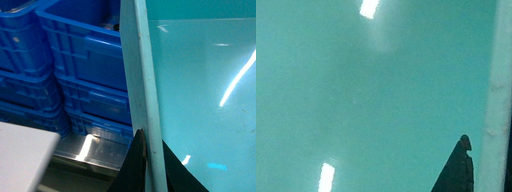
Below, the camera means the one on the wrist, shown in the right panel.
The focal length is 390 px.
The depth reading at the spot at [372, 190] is 0.159 m.
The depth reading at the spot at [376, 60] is 0.172 m.
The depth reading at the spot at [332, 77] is 0.178 m.
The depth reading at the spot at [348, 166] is 0.166 m.
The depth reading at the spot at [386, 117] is 0.164 m.
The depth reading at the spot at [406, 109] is 0.162 m.
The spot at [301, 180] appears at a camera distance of 0.172 m.
